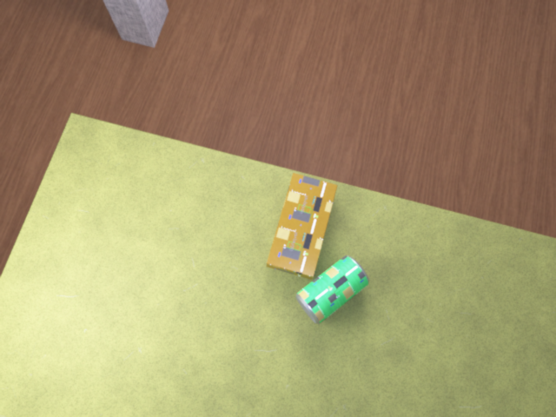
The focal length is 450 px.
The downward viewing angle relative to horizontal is 75°.
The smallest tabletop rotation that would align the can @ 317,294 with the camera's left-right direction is 37°.
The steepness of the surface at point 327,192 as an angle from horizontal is 0°.
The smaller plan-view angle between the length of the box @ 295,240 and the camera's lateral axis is 74°.
